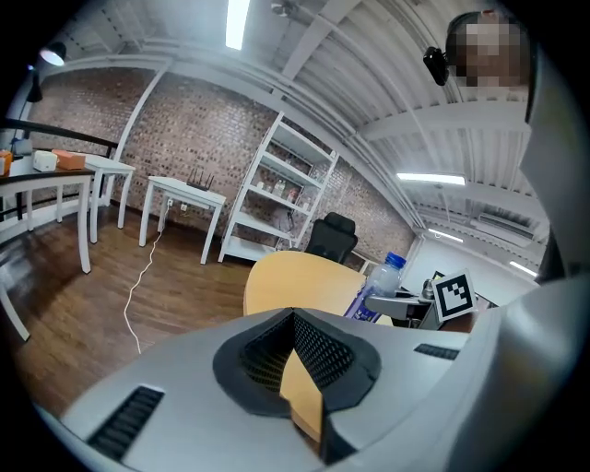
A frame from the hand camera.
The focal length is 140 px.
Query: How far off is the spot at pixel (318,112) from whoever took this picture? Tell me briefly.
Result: It's 162cm away.
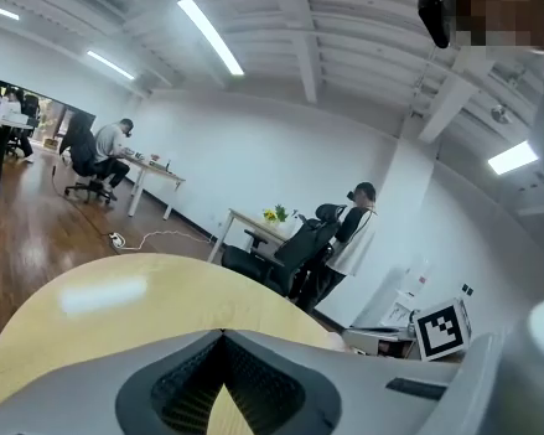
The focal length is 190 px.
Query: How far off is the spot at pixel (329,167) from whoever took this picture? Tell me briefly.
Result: It's 254cm away.
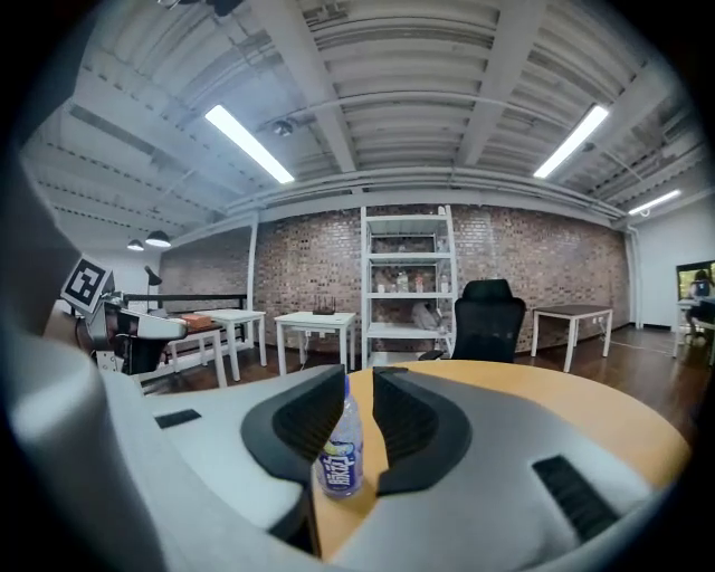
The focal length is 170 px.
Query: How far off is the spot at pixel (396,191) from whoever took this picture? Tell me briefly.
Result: It's 225cm away.
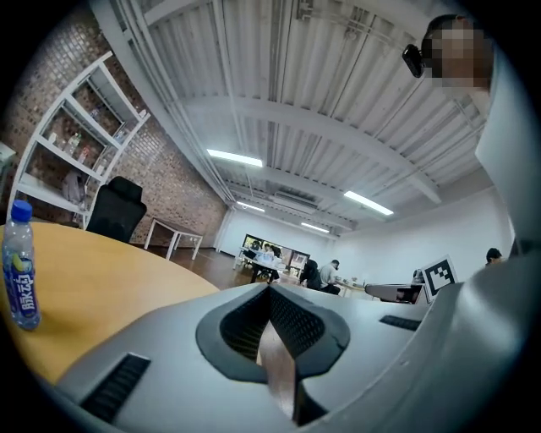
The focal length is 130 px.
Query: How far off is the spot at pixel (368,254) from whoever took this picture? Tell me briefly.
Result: It's 311cm away.
